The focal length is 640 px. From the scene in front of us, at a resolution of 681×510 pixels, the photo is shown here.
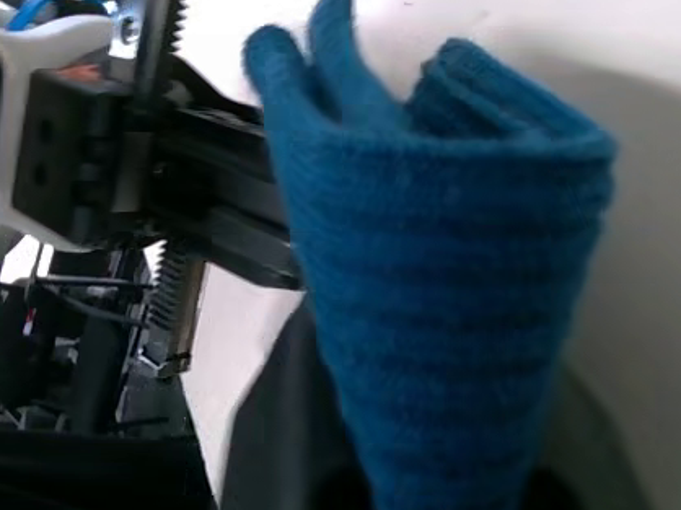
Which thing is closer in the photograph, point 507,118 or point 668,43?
point 507,118

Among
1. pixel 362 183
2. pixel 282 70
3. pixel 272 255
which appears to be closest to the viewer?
pixel 362 183

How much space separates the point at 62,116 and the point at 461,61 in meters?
0.10

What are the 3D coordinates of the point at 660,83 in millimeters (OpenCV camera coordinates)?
(50, -26, 96)

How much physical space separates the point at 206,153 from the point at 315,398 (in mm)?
89

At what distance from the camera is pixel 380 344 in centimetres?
5.7

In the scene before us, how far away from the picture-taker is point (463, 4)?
14.6cm

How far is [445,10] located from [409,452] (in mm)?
122

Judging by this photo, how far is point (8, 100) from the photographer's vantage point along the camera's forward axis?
140mm

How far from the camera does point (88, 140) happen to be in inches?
5.56

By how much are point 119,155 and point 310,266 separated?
0.10 m

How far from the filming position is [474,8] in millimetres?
141

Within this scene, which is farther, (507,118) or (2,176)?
(2,176)

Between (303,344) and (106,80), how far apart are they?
100 mm

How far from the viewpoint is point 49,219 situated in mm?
151

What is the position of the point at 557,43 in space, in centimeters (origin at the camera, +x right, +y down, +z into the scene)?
(4.1, -4.0, 11.7)

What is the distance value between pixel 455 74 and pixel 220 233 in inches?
3.03

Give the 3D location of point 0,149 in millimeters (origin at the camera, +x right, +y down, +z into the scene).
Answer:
(-79, -24, 145)

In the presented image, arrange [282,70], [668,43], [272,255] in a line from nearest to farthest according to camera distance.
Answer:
[282,70], [668,43], [272,255]

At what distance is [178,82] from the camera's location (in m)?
0.16

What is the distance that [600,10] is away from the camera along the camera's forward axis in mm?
109

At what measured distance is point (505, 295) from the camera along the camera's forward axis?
0.06m
